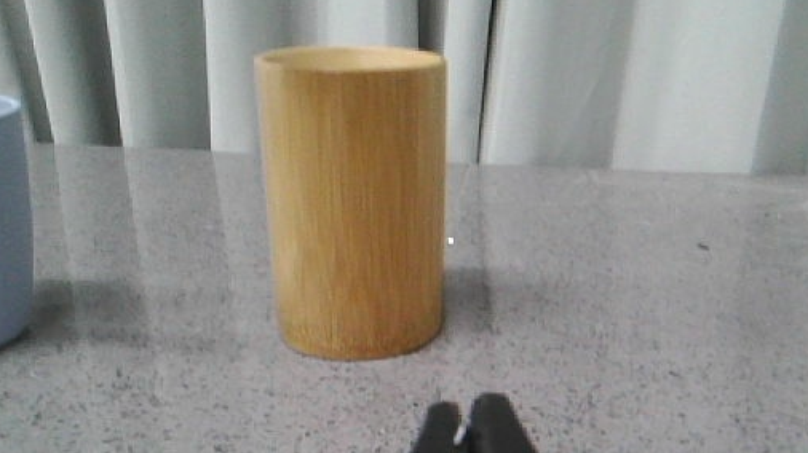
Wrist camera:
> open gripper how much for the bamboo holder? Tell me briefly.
Looks like 7.6 cm.
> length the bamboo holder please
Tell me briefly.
Around 14.5 cm, longest side.
